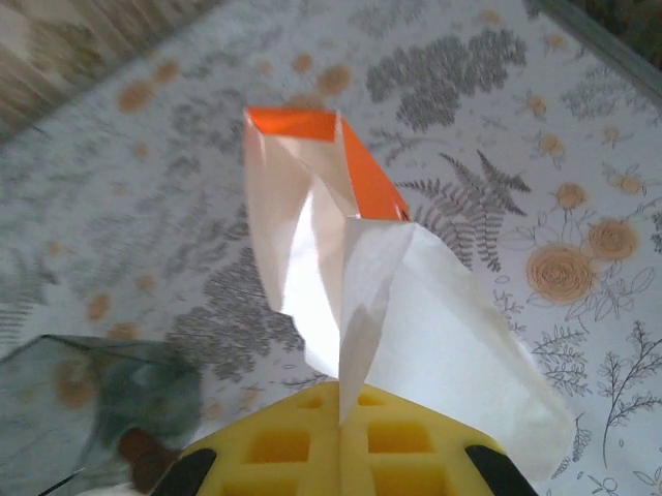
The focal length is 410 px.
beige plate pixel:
can't see any beige plate
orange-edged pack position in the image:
(310, 176)
